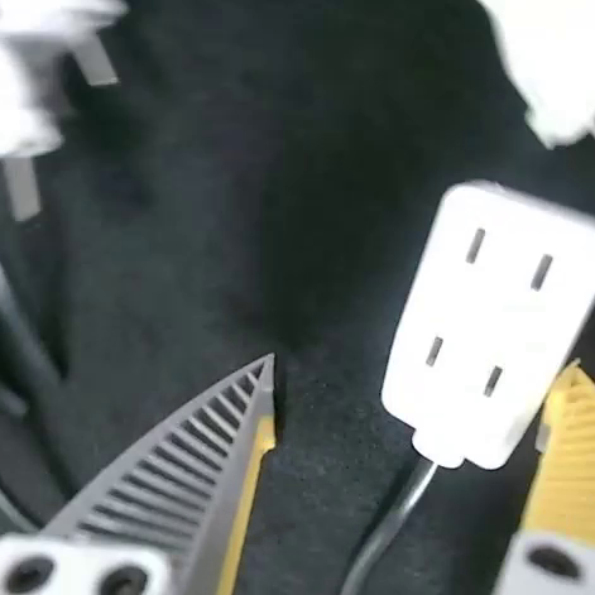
The true length of the outlet at column 500, row 322, not its pixel size, is 6.3 centimeters.
The real width of the outlet at column 500, row 322 is roughly 3.4 centimeters.
From the viewpoint of this photo, the plug at column 576, row 52 is 11.0 centimeters away.
The camera is separated from the outlet at column 500, row 322 by 11.8 centimeters.
